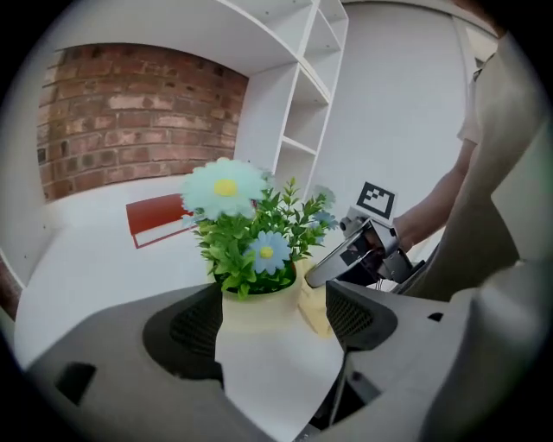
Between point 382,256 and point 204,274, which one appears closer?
point 382,256

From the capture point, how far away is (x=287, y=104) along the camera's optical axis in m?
0.309

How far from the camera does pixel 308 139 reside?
556mm

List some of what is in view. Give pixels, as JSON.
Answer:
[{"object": "pot", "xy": [257, 312]}]

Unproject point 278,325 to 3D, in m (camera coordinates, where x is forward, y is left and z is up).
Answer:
(0.148, -0.002, -0.144)

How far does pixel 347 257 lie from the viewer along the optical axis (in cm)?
16.1

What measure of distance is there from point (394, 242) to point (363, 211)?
0.195 feet

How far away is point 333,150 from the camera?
784 mm

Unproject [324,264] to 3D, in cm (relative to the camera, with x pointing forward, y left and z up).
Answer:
(17.1, -6.6, -6.3)

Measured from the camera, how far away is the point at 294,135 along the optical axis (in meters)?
0.595

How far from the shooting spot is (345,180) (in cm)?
80.1

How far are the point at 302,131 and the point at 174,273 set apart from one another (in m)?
0.715

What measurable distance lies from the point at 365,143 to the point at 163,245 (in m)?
1.043

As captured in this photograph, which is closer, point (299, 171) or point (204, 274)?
point (204, 274)

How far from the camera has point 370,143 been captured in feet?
2.097

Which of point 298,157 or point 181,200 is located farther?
point 298,157

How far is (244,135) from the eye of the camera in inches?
17.57

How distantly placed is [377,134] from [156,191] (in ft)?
3.674
